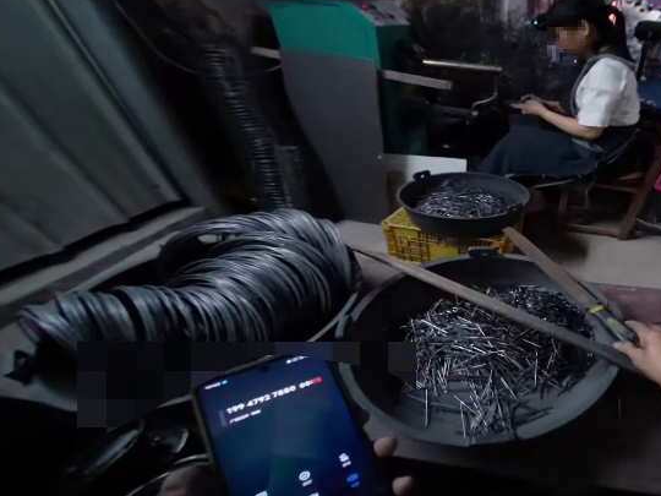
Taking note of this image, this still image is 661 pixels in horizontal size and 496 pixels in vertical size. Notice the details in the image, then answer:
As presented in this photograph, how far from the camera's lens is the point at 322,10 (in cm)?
132.3

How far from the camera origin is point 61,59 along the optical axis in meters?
1.45

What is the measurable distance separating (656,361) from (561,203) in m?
1.28

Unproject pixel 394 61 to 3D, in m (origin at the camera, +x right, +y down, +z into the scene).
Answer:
(0.194, -0.851, 1.385)

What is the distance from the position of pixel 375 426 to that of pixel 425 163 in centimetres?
134.6

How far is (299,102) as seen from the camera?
5.291 ft

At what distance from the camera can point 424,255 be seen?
1.44 m

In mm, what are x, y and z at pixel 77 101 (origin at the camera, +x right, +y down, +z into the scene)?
(-629, -551, 1554)

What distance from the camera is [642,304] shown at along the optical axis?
560 mm

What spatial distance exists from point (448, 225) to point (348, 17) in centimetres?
90.2

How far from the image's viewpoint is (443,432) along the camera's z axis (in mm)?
505

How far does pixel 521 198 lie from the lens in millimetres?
1185

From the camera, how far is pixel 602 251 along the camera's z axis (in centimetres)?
135.4

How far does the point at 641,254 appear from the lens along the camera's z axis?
1.29 m

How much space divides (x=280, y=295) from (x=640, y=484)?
57.1cm

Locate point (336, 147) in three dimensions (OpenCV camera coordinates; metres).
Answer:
(0.023, -0.509, 1.644)
